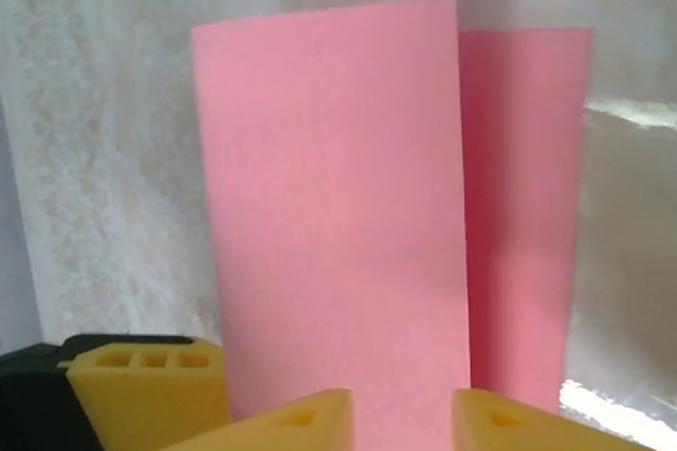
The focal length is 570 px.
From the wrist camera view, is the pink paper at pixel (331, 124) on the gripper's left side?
Yep.

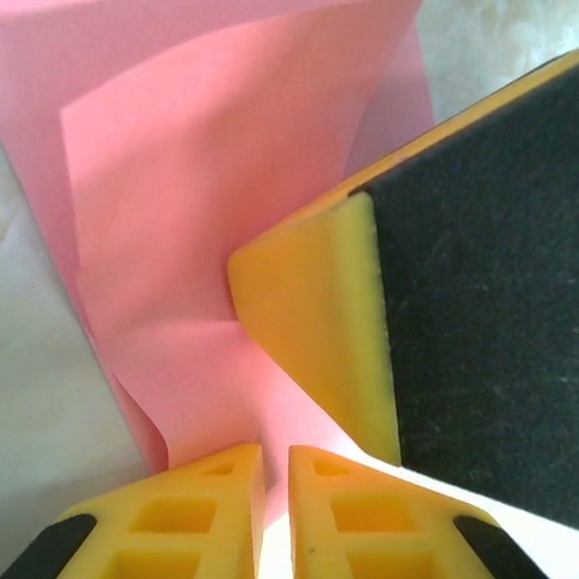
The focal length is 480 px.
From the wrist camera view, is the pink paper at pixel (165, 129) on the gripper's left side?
Yep.

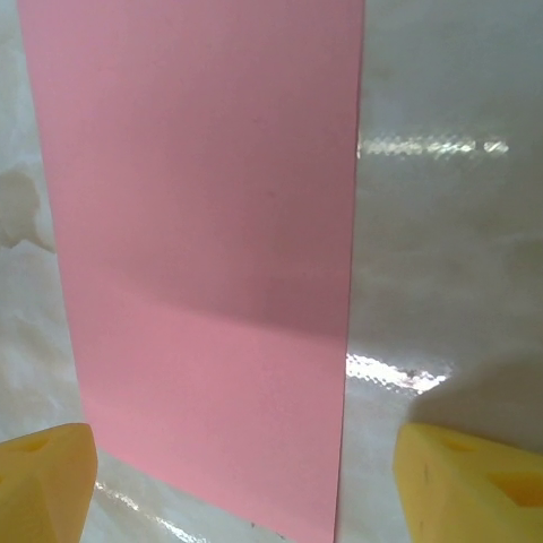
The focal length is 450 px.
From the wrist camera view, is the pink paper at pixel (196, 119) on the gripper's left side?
Yep.

